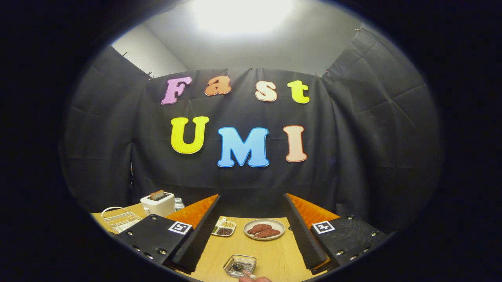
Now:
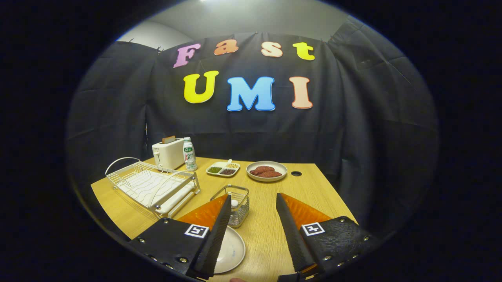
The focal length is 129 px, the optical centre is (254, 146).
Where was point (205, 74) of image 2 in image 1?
[194, 120]
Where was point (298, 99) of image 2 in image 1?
[292, 152]
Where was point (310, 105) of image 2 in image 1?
[304, 157]
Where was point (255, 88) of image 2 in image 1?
[248, 141]
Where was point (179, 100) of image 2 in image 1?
[165, 146]
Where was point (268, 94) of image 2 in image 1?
[262, 148]
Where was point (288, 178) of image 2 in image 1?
[286, 234]
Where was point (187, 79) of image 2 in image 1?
[174, 123]
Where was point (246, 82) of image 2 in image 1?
[238, 134]
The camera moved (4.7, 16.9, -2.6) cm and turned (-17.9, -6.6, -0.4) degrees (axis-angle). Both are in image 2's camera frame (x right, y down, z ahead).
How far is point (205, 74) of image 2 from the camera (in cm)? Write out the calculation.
In image 1: (194, 120)
Lens distortion: too large to triangulate
Depth ~ 80.8 cm
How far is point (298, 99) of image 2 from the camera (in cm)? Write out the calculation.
In image 1: (292, 152)
Lens distortion: too large to triangulate
Depth ~ 85.0 cm
